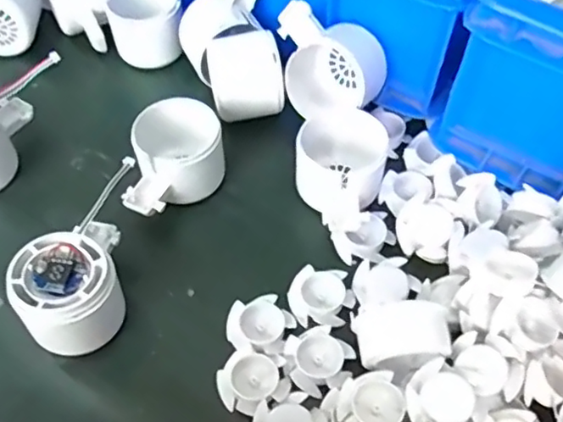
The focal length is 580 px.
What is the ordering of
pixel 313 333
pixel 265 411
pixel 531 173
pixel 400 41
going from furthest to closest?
pixel 400 41 > pixel 531 173 > pixel 313 333 > pixel 265 411

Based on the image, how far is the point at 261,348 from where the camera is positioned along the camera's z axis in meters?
0.33

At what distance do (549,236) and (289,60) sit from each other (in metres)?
0.20

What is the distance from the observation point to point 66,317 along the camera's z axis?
30.6 cm

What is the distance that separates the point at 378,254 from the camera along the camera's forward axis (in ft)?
1.25

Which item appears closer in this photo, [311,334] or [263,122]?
[311,334]

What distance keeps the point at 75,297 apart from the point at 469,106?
26.8 cm

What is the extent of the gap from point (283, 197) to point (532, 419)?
23.1 centimetres

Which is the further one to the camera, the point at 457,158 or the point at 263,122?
the point at 263,122

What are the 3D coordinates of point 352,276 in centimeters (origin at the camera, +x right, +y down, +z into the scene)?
(4.5, 4.3, 37.2)

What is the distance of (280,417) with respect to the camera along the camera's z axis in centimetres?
30.9

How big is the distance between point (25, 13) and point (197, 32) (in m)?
0.14

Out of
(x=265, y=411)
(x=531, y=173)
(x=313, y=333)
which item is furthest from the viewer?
(x=531, y=173)

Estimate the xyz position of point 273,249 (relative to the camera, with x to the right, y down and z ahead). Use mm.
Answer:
(-6, 30, 435)

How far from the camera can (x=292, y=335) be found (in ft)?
1.11

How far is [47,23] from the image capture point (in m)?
0.53

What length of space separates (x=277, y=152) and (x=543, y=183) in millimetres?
186

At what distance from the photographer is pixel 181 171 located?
0.40m

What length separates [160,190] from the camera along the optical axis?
1.285ft

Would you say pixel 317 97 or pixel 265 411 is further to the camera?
pixel 317 97

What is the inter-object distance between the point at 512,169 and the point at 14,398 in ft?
1.12

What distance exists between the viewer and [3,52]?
506 mm

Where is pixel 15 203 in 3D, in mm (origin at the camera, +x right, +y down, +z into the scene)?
(-195, -4, 425)
